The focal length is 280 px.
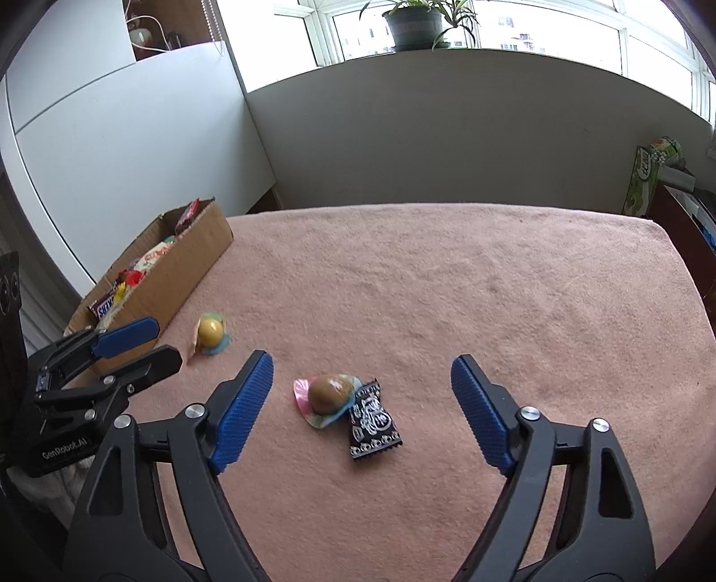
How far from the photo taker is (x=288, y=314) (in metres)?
0.225

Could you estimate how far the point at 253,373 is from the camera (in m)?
0.094

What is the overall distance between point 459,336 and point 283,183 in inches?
31.18

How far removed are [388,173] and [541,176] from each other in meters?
0.420

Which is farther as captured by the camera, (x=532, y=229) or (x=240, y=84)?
(x=240, y=84)

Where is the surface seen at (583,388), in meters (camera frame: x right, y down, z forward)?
(0.141, 0.066, 0.121)

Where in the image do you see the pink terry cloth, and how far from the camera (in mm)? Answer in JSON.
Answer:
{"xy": [492, 291], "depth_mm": 193}

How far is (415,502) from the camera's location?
0.350 feet

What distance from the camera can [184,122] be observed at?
1.506 feet

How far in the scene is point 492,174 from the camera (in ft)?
2.006

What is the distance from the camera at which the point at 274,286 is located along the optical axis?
255 mm

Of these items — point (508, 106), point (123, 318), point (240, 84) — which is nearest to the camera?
point (123, 318)

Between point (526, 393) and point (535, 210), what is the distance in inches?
8.05

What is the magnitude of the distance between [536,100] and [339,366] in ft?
2.255

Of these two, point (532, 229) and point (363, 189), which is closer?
point (532, 229)

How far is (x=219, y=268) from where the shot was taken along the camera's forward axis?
0.983ft

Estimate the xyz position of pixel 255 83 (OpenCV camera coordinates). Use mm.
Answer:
(-312, -598, 627)

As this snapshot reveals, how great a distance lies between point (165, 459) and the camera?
53mm
